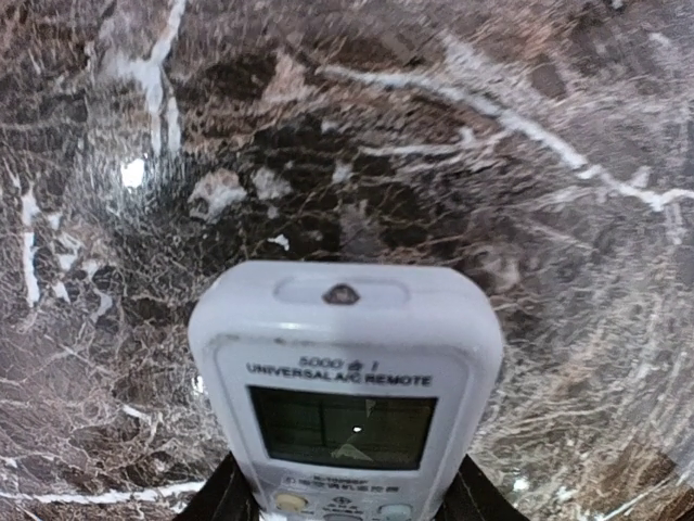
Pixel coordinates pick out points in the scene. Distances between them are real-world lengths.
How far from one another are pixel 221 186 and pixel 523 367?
0.120 meters

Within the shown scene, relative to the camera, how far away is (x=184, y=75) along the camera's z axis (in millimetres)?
89

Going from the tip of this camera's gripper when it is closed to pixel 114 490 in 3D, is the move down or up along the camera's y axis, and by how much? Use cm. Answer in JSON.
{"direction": "down", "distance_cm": 4.3}

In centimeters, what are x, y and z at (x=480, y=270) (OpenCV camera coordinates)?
(4.5, 0.3, 11.2)

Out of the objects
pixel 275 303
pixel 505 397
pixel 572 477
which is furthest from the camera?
pixel 572 477

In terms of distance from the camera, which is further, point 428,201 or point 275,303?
point 428,201

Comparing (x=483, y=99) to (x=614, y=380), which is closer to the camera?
(x=483, y=99)

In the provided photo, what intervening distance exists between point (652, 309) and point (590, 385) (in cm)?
4.7

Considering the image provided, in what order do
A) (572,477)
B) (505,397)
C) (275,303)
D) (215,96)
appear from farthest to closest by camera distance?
1. (572,477)
2. (505,397)
3. (215,96)
4. (275,303)

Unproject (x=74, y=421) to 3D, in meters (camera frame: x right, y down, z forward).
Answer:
(-0.101, 0.061, 0.109)

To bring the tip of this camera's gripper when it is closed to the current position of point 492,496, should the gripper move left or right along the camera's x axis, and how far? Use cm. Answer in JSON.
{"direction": "right", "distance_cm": 2.9}

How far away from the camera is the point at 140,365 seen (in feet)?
0.350

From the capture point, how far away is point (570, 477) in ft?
0.482

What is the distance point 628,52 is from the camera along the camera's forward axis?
10.0 centimetres

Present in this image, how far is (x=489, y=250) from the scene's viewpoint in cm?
11.1

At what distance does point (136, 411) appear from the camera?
110 millimetres

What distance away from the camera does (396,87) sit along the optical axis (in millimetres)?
96

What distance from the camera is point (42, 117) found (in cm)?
8.5

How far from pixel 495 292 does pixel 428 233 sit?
3.2 cm

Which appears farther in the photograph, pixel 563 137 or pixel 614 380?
pixel 614 380

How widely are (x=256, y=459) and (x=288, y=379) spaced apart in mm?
28

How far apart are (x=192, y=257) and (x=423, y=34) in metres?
0.094

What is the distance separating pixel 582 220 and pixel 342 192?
3.43 inches

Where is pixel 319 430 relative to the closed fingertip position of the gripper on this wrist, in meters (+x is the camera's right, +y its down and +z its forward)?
(-0.006, -0.025, -0.033)

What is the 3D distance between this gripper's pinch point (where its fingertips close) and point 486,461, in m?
0.079

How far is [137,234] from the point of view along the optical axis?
0.098 metres

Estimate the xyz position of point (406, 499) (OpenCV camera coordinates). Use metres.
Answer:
(0.015, 0.052, 0.069)
